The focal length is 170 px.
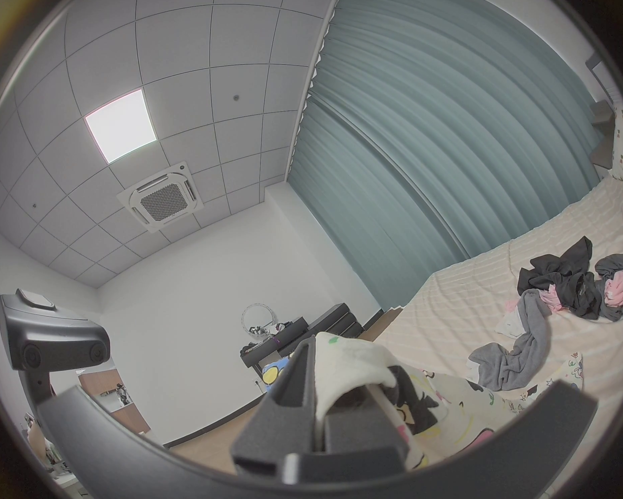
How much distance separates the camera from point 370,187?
1.78 metres

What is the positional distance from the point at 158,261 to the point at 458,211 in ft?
13.25

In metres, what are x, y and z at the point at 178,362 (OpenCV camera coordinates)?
(-1.961, 1.665, 1.887)

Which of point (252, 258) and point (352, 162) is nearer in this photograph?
point (352, 162)

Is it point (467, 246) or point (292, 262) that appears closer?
point (467, 246)

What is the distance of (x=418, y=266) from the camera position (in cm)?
171.3

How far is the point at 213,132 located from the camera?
5.089 ft

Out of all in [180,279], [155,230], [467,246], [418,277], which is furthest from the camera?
[180,279]

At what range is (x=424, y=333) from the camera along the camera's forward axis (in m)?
0.75

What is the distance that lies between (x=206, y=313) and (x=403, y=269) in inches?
110.26

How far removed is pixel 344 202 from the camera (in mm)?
2206

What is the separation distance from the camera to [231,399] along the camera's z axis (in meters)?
1.88

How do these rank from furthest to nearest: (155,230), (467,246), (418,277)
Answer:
1. (155,230)
2. (418,277)
3. (467,246)

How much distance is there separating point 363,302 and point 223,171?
9.176 ft

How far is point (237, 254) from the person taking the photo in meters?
2.77

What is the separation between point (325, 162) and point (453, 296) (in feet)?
6.70

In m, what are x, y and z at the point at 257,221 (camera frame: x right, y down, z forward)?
(-0.998, -0.505, 3.101)

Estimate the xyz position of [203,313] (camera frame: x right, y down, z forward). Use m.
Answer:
(-1.625, 0.967, 2.280)

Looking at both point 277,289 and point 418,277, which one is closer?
point 418,277

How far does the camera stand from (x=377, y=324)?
2.31 meters

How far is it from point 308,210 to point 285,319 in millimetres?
1834

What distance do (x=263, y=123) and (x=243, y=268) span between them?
213.2 centimetres

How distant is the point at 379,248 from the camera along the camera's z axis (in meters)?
2.09
